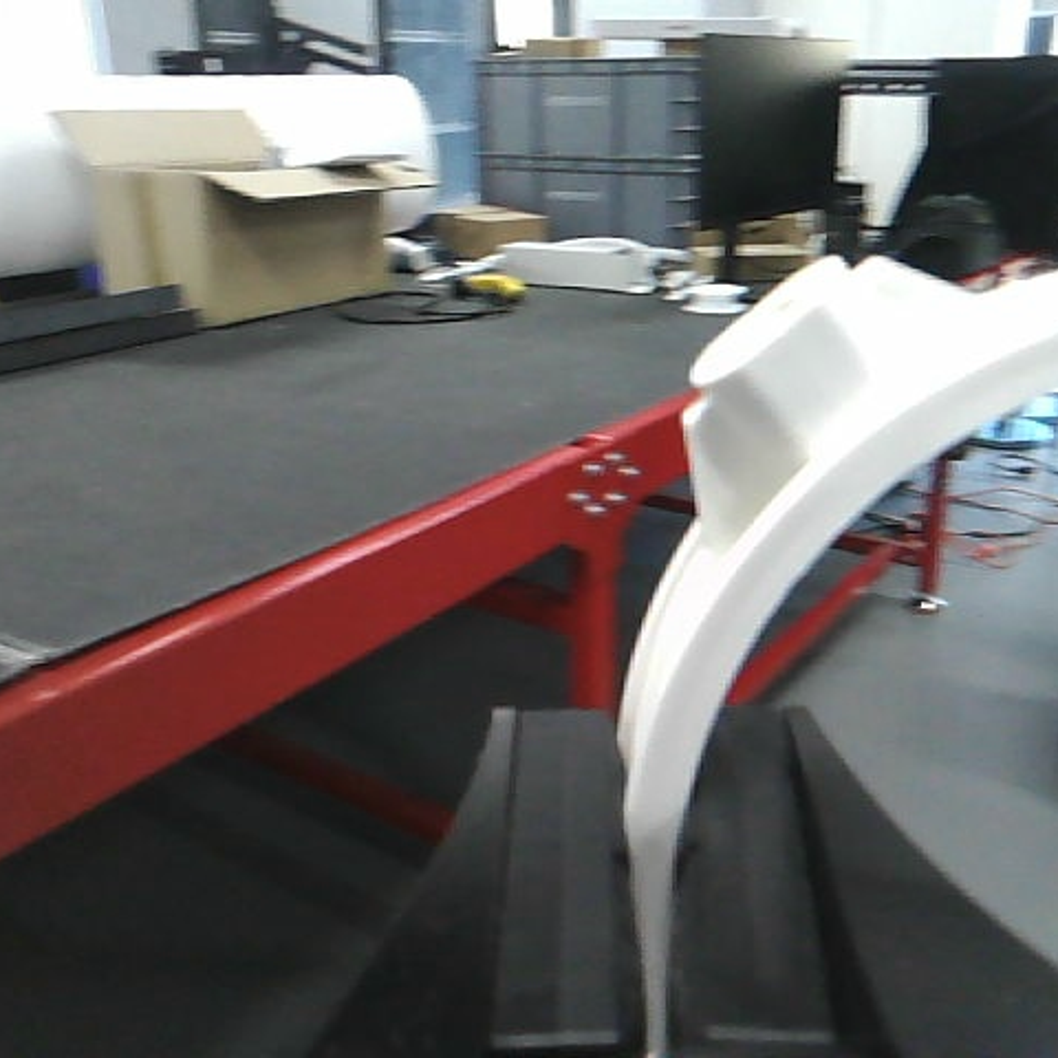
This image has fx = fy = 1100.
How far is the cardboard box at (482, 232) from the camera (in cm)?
254.4
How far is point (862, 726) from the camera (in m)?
2.027
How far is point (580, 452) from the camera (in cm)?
124.6
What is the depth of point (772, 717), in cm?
11.2
